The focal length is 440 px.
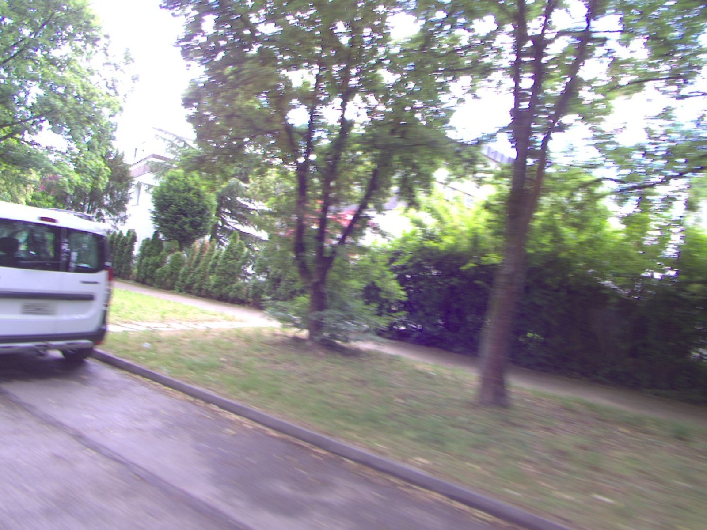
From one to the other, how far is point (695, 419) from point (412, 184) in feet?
20.5

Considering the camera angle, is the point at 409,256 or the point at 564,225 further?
the point at 409,256

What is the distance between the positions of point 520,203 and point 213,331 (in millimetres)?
5740

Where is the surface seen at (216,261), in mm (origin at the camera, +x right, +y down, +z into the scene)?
(-4656, -113, 14873)

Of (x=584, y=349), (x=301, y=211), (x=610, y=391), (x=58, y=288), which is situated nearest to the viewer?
(x=58, y=288)

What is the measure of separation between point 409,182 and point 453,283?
3.13m

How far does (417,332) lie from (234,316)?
4.82 metres

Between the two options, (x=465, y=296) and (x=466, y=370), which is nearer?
(x=466, y=370)

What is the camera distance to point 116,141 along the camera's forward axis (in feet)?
59.6

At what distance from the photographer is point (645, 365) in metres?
8.68

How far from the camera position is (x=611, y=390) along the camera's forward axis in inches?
326

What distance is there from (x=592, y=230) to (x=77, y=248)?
30.0 feet

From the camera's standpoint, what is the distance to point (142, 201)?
2597cm

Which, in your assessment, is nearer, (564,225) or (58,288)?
(58,288)

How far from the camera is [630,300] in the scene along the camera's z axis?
9.33 m

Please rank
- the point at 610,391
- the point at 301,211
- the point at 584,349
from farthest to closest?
the point at 584,349
the point at 610,391
the point at 301,211

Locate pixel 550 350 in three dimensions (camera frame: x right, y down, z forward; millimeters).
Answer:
(4551, 1905, 9952)

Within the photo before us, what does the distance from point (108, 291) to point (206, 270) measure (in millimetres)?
9964

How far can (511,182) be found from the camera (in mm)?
5364

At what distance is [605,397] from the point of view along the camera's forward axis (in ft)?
24.3

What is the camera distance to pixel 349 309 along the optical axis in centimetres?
793

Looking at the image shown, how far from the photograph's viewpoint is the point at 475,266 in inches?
374

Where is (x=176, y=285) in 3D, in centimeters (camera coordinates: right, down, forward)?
(-644, 74, 1596)
